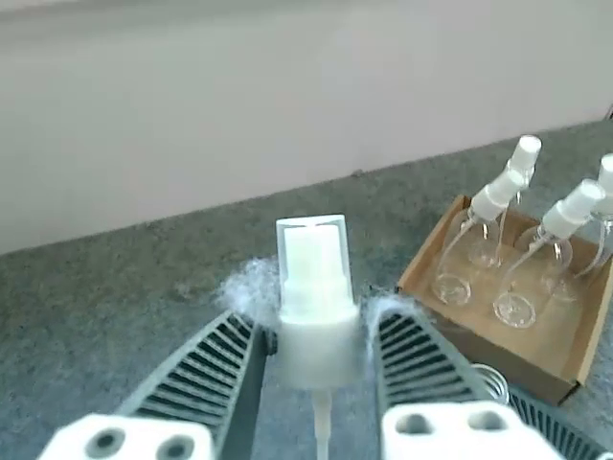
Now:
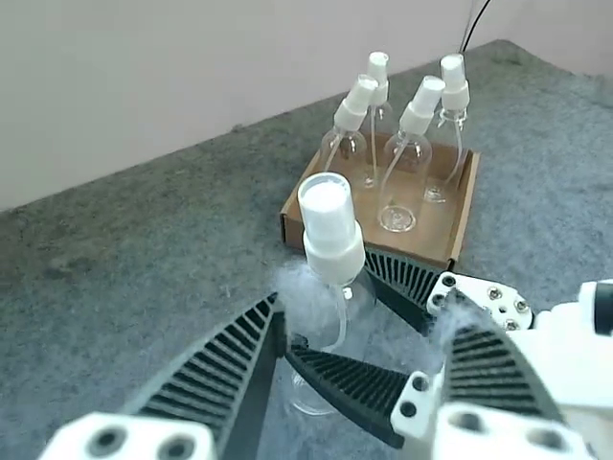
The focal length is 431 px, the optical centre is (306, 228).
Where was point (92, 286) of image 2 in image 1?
[208, 316]
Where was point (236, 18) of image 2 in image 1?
[381, 76]
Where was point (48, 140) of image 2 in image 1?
[191, 170]
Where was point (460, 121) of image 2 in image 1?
[608, 224]
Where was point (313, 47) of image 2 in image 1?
[451, 106]
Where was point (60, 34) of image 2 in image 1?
[221, 82]
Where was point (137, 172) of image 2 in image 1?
[259, 205]
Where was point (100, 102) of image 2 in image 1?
[241, 142]
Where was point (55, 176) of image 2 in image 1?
[189, 201]
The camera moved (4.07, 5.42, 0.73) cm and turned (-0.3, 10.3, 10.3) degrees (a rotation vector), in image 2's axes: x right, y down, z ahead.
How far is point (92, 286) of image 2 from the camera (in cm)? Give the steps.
In image 1: (208, 316)
Lens distortion: small
With the camera's turn undone = (208, 316) rotated by (0.3, -10.3, -10.3) degrees = (141, 343)
Disparity in y = 343 - 286 = 57 px
Pixels from centre = 343 - 228 = 115 px
Depth = (focal length * move down - pixels from centre * move ahead) / disparity = (431 * 5.42 - 115 * 0.73) / 57 = (2336.02 - 83.95) / 57 = 2252.07 / 57 = 39.5 cm
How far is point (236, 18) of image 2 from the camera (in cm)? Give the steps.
In image 1: (381, 76)
Lens distortion: small
With the camera's turn undone = (381, 76) rotated by (0.3, -10.3, -10.3) degrees = (275, 71)
Disparity in y = 71 - 18 = 53 px
Pixels from centre = 71 - 228 = -157 px
Depth = (focal length * move down - pixels from centre * move ahead) / disparity = (431 * 5.42 - (-157) * 0.73) / 53 = (2336.02 - (-114.61)) / 53 = 2450.63 / 53 = 46.2 cm
